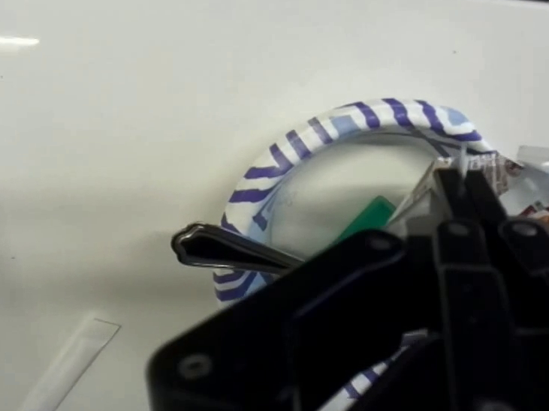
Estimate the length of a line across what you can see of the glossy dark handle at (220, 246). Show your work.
Physical span ≈ 4.8 cm
Endpoints: (170, 241), (290, 255)
Apparent span = √((290 − 170)² + (255 − 241)²) = 121 px
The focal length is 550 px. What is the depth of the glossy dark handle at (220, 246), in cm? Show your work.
Depth = focal length × physical span ÷ apparent span = 550 × 4.8 ÷ 121 = 21.8 cm
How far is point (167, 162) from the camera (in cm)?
25.1
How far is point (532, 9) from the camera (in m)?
0.272
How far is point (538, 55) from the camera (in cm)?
27.9
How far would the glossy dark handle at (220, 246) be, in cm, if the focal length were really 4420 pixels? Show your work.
Depth = focal length × physical span ÷ apparent span = 4420 × 4.8 ÷ 121 = 175.3 cm
